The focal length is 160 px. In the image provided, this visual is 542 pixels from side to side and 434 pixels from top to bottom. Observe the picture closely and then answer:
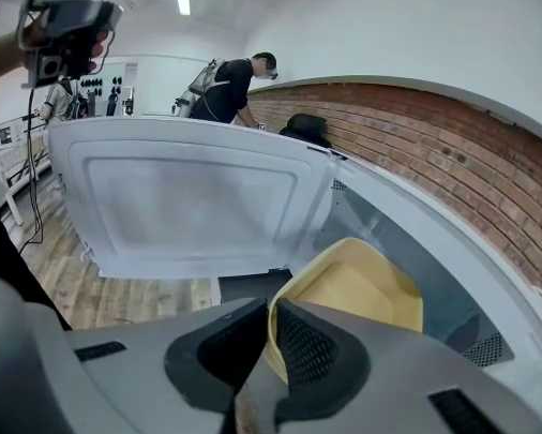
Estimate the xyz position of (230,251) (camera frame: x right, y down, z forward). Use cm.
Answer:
(-6.6, 5.6, 25.7)

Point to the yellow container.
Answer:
[357, 283]

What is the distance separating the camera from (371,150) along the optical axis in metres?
0.78

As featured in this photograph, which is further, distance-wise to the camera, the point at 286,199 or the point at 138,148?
the point at 286,199

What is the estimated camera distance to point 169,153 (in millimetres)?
148

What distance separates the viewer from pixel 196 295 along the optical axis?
3.048 feet

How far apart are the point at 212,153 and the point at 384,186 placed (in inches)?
7.38

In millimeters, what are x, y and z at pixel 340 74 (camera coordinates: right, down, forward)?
(414, -878, 751)

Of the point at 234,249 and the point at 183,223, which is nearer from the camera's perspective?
the point at 183,223

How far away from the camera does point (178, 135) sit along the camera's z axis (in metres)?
0.14

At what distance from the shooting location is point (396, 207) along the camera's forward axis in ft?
0.45

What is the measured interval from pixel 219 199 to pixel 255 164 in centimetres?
6.5

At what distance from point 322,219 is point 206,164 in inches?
7.93

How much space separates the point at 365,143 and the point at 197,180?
3.210 feet

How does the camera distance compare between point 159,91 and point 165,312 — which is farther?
point 159,91

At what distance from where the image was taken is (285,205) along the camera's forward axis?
0.781ft

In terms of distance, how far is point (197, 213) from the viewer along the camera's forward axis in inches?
7.99

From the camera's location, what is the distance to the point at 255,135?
165 mm
